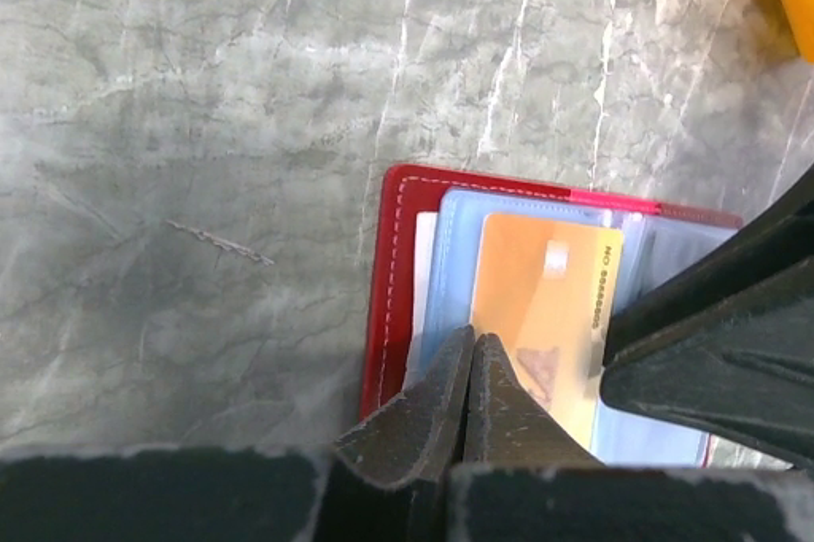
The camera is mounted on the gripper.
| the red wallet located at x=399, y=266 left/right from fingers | Left 2 centimetres. |
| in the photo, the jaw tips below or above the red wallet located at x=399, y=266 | Below. |
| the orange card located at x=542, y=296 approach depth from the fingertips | 2 centimetres. |
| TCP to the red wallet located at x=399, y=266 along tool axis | 1 centimetre. |
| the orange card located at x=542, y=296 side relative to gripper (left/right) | Right. |
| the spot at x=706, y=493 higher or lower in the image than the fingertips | Lower. |
